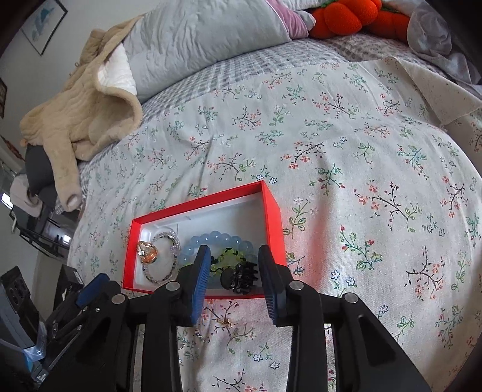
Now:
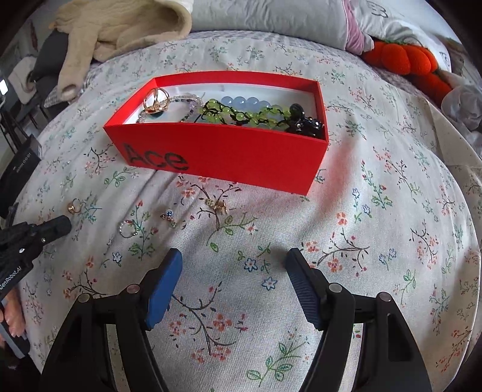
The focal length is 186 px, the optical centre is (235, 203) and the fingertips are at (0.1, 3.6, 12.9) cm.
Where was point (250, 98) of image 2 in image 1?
[212, 232]
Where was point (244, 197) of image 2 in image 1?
[242, 311]
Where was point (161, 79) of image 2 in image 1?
[140, 218]
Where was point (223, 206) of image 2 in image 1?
[228, 323]
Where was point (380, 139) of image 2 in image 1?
[361, 169]
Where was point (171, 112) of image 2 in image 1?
[161, 252]
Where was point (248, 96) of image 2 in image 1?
[211, 230]
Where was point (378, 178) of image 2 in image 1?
[364, 233]
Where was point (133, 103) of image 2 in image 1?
[131, 253]
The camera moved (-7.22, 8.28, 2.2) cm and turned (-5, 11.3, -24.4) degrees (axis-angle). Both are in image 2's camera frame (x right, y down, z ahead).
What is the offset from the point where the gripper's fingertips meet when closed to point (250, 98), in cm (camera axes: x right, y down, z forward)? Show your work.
Match in image 1: (212, 232)
Lens distortion: too large to triangulate
Depth ≈ 13.7 cm
Right of the camera ≈ 1.3 cm
Down from the camera ≈ -8.8 cm
From the fingertips = (right, down, depth) - fingertips = (1.3, -8.8, 13.7) - (0.1, 3.6, 12.9) = (1.2, -12.4, 0.8) cm
If I closed now, would that point be between the fingertips? no
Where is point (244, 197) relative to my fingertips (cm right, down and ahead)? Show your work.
Match in image 1: (242, 311)
Lens distortion: too large to triangulate
Depth ≈ 14.0 cm
Right of the camera = (x - centre x) · depth / focal length = (244 - 235) · 14.0 / 186 = 0.7 cm
Down from the camera = (y - centre y) · depth / focal length = (197 - 203) · 14.0 / 186 = -0.5 cm
From the fingertips = (right, down, depth) - fingertips = (0.7, -0.5, 14.0) - (0.1, 3.6, 12.9) = (0.6, -4.1, 1.1) cm
If I closed now, would that point be between the fingertips? no
